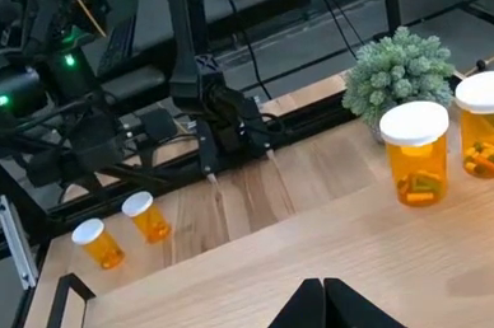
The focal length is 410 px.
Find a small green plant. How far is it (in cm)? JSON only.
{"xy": [400, 73], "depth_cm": 53.4}
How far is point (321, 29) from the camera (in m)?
3.38
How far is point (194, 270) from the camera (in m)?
0.34
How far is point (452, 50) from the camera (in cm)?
250.2
